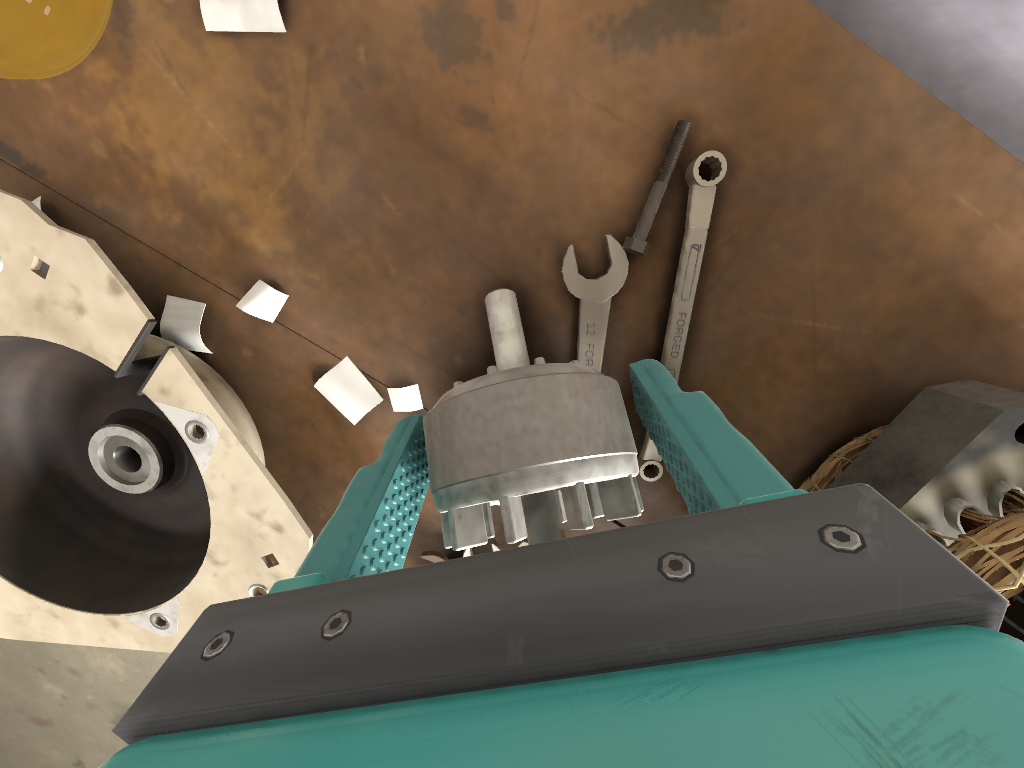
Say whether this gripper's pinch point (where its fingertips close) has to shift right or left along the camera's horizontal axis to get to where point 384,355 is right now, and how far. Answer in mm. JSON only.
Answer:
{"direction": "left", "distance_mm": 60}

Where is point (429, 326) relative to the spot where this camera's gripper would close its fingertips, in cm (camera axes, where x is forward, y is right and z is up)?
(1.2, -4.0, 3.4)

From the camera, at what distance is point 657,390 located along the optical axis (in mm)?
121

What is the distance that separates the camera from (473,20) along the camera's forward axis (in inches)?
5.33

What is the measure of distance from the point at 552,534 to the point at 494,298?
3.29 inches

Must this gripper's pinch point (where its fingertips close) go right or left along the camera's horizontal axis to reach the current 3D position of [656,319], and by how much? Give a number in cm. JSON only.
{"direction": "right", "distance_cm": 5.1}

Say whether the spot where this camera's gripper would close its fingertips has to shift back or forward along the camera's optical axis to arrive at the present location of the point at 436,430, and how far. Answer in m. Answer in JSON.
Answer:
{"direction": "back", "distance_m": 0.034}

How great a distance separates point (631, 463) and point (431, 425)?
60 mm

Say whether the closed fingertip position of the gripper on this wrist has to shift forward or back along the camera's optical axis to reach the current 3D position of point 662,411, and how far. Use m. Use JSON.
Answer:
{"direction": "back", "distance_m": 0.042}

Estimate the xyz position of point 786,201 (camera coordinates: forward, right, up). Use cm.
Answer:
(14.4, 9.8, 6.5)

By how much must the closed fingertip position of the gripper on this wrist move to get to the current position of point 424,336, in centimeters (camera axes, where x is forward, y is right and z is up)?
(1.3, -4.2, 3.0)

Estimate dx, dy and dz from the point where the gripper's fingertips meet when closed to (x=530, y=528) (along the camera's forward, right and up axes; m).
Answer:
(-0.027, 0.000, -0.035)

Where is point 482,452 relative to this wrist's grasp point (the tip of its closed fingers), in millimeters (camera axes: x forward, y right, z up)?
(-47, -14, -7)

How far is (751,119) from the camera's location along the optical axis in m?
0.14

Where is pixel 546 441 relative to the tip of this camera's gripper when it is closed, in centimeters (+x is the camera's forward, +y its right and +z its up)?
(-4.9, 0.3, -0.4)

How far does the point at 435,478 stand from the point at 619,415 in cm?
5.7

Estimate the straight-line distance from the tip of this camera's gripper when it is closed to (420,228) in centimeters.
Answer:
8.2

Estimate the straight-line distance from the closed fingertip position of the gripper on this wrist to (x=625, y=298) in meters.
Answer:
0.06

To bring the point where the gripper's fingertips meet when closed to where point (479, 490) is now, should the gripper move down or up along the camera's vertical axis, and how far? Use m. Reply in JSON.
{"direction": "down", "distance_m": 0.017}

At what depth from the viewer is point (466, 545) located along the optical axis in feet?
0.36
